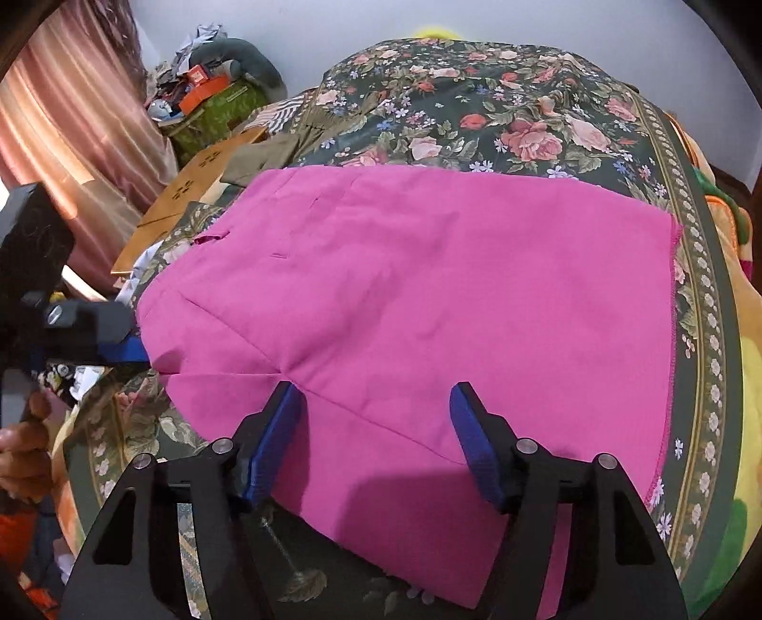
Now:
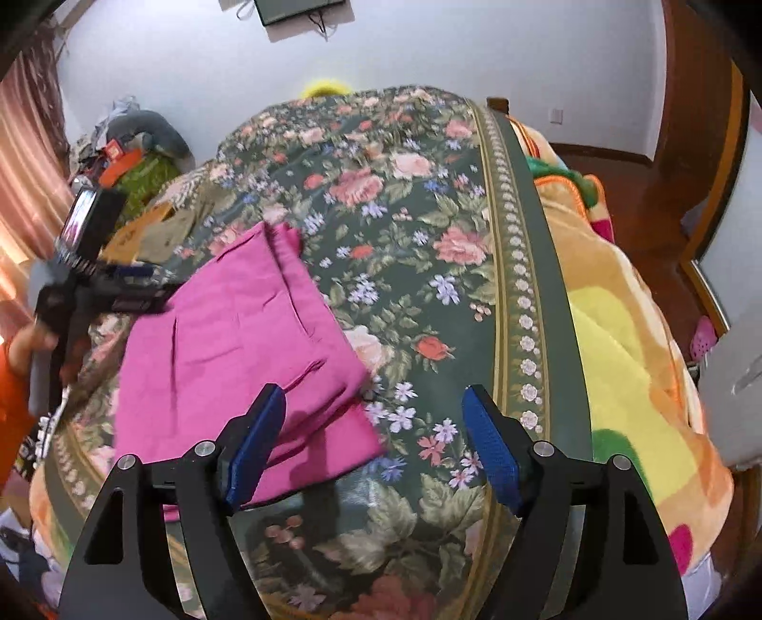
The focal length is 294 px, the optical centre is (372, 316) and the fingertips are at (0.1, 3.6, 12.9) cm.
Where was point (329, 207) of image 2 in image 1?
[500, 157]
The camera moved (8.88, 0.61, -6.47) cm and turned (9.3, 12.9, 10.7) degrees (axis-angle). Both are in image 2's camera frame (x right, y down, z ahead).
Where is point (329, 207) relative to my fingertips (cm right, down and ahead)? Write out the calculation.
Match in image 1: (500, 157)
Lens distortion: too large to triangulate
Estimated depth ≈ 32.8 cm
Right of the camera ≈ -5.1 cm
Down from the camera ≈ -12.8 cm
From the fingertips = (right, down, depth) − fingertips = (-5.1, -12.8, 32.8) − (0.1, 3.6, 12.9) = (-5.2, -16.4, 19.9) cm
If I closed now, would that point be between the fingertips? no
